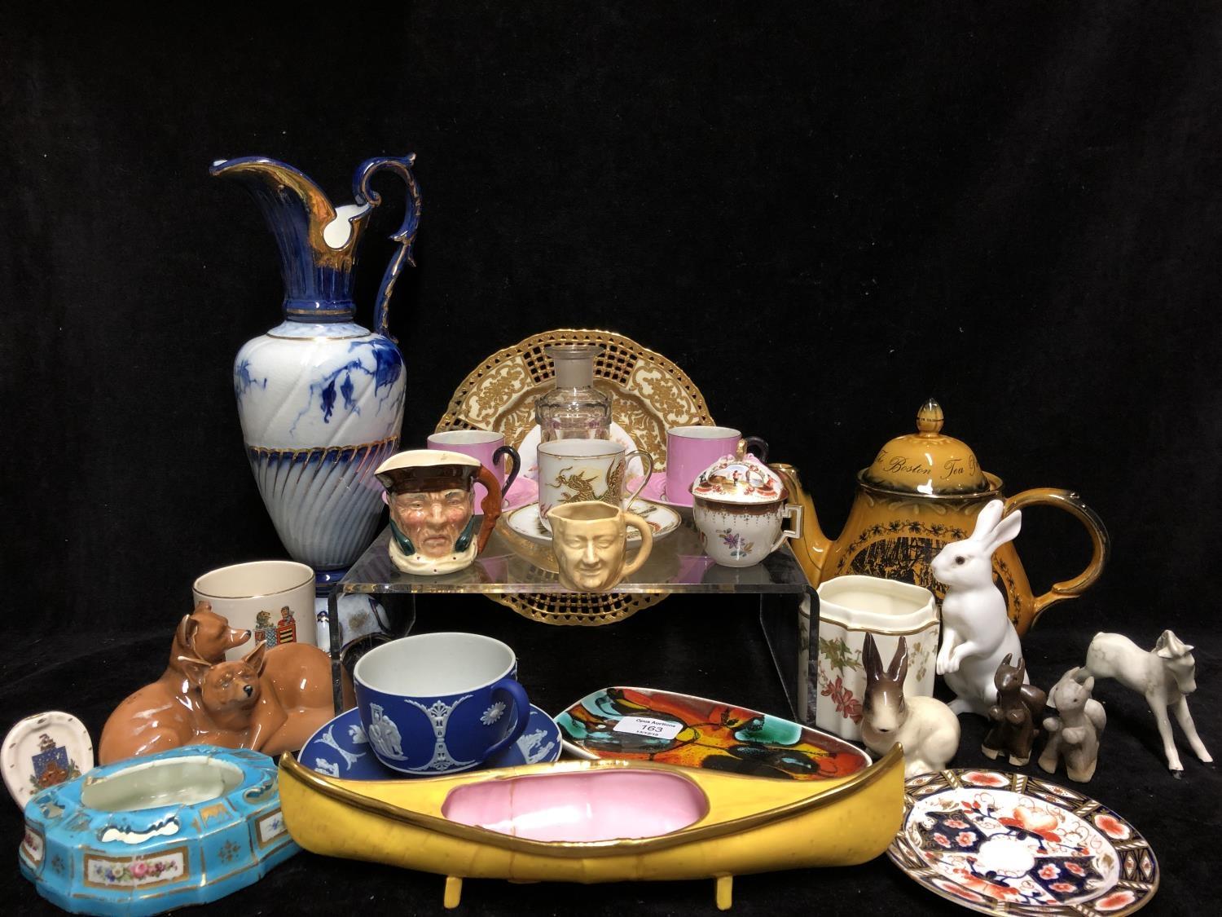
how long is the brown teapot at (933, 518)
Options: 22.3 cm | 12.6 cm
22.3 cm
Kindly provide the distance between the blue jasperware saucer at (366, 765) and the brown fox figurine at (222, 694).
Options: 21.1 cm | 10.0 cm
10.0 cm
width of the gilded reticulated plate at (632, 408)?
Options: 3.6 cm | 22.6 cm | 6.6 cm | 12.2 cm
22.6 cm
How big is the brown fox figurine at (222, 694) along its longest side?
Options: 13.9 cm | 7.1 cm
13.9 cm
Give the true size of the colorful abstract dish at (703, 736) along its longest axis.
Options: 6.7 cm | 19.9 cm | 3.9 cm | 11.5 cm
19.9 cm
What's the z-distance of the brown fox figurine at (222, 694) from the camera?
Options: 80.8 cm | 152.8 cm
80.8 cm
How much length does the blue jasperware saucer at (366, 765) have?
Options: 8.0 cm | 30.3 cm | 15.6 cm
15.6 cm
